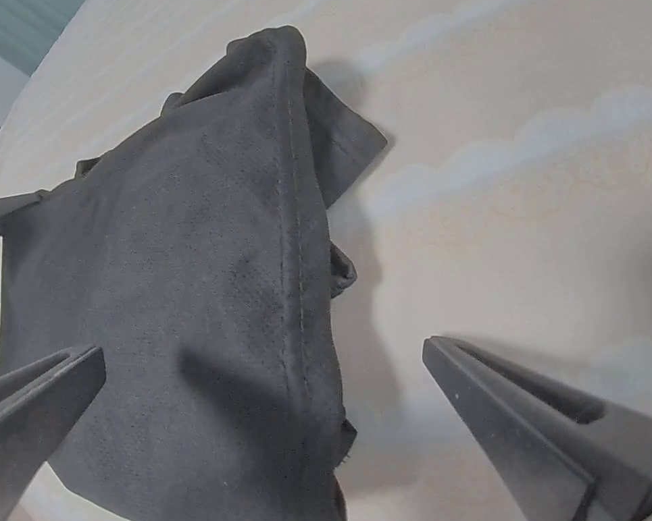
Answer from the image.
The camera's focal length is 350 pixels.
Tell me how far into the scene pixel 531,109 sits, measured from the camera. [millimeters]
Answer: 113 mm
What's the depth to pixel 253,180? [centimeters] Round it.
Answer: 12 cm
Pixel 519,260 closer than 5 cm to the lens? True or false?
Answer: false
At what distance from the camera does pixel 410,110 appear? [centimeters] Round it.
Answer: 14 cm
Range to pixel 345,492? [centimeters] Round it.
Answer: 11 cm
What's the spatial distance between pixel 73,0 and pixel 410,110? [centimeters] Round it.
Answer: 221 cm
